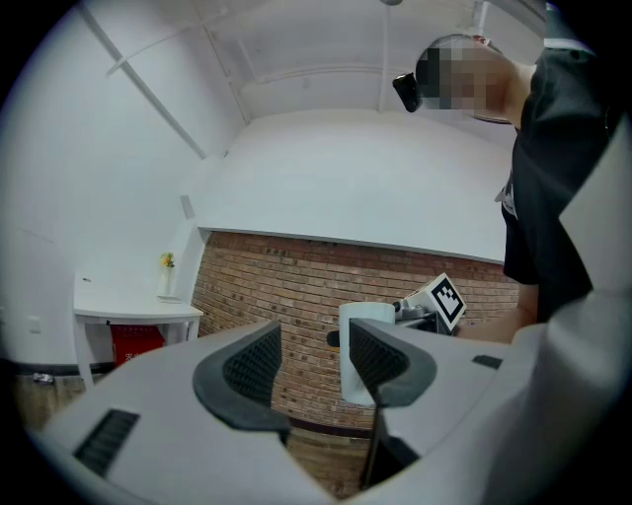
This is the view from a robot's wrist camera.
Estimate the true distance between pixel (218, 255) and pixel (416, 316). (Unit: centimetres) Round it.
about 140 centimetres

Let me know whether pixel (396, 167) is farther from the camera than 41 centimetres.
yes

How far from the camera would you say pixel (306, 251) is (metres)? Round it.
about 1.05 metres

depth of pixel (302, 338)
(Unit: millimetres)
about 886 millimetres

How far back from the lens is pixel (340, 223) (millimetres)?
about 932 millimetres

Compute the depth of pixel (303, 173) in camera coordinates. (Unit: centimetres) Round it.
about 109 centimetres

